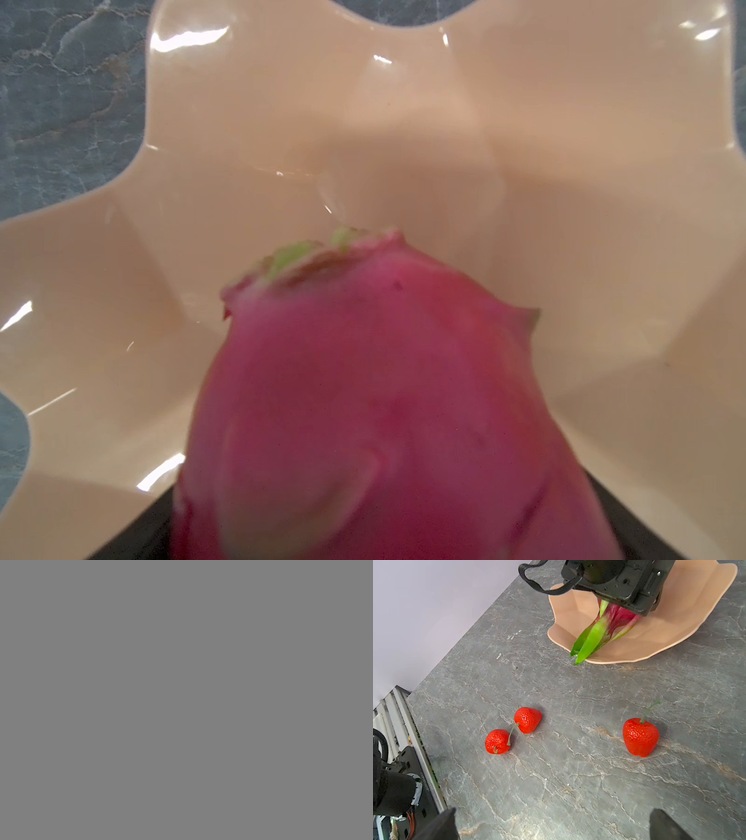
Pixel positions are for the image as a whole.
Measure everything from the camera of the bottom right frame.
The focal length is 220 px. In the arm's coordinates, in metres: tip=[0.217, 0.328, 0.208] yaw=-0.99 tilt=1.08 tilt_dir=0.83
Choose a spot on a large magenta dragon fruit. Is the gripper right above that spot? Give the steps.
Large magenta dragon fruit: pixel (616, 617)
Where the gripper would land: (624, 836)
Offset right in the picture ≈ 0.042 m, ignoring height (the point only appears left of the landing spot because of the viewpoint)
Offset up in the picture ≈ 0.250 m
Picture right, in the arm's axes = (cos(yaw), sin(yaw)) = (cos(-0.99), sin(-0.99)) = (0.549, -0.836)
Picture up, in the arm's axes = (-sin(yaw), cos(yaw)) = (0.836, 0.549)
Move = offset right × picture right + offset up × picture up = 0.042 × (0.549, -0.836) + 0.250 × (0.836, 0.549) = (0.232, 0.102) m
Goal = tip + move = (0.217, 0.328) + (0.232, 0.102) = (0.449, 0.430) m
Length of the move = √(0.232² + 0.102²) = 0.253 m
Lined up (within 0.02 m)? 0.253 ≥ 0.02, so no
